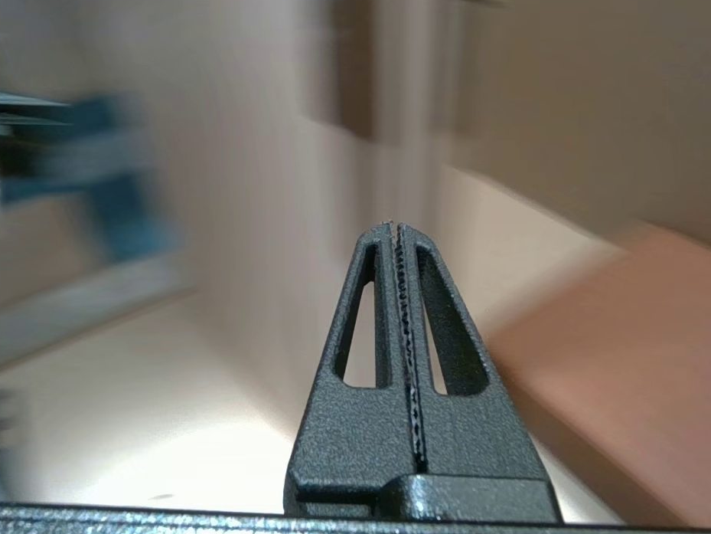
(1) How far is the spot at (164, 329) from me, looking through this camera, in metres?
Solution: It's 1.383 m away.
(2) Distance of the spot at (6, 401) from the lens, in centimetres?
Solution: About 126.0 cm from the camera.
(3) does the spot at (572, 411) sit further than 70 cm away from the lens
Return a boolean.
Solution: false
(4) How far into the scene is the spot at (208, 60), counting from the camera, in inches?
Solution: Around 22.7 in.
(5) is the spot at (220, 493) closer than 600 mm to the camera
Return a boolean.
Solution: false
